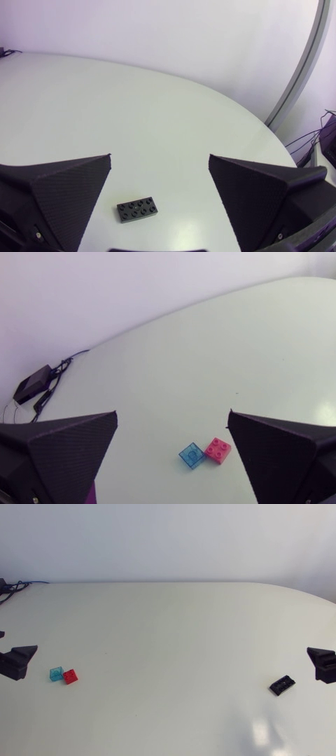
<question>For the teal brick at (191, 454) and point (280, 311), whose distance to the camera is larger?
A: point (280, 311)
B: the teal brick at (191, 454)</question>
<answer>A</answer>
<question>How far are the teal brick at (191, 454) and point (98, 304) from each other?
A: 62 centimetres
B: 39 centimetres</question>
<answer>A</answer>
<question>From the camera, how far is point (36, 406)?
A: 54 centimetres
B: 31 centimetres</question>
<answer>A</answer>
